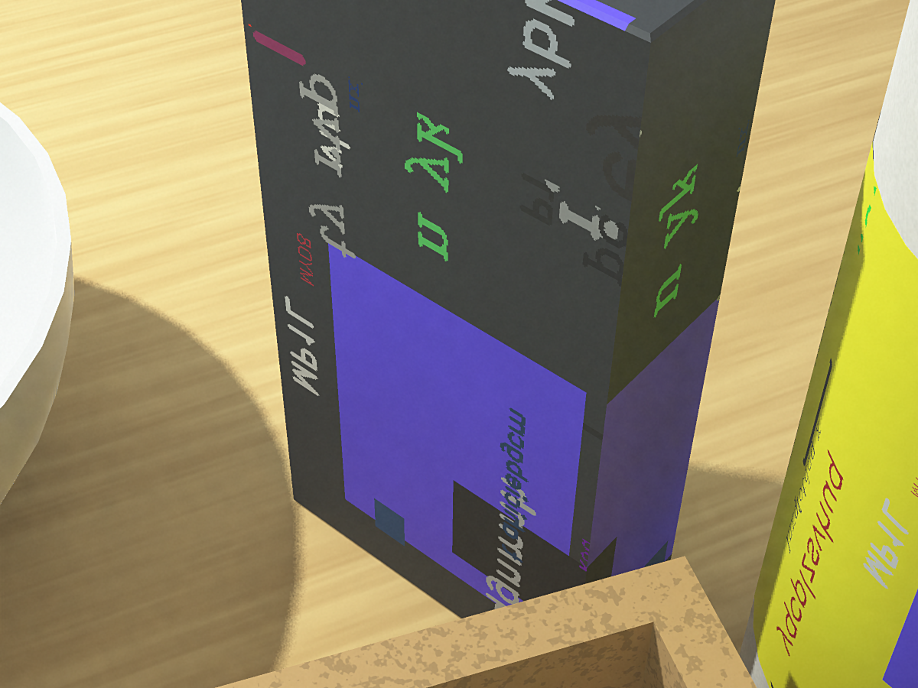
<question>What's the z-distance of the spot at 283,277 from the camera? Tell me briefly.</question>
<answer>About 31.4 centimetres from the camera.</answer>
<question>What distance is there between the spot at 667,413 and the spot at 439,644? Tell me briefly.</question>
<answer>The distance is about 6.9 centimetres.</answer>
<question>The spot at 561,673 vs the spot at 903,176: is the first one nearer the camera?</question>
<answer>no</answer>
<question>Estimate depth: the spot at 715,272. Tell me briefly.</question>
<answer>Around 27.7 centimetres.</answer>
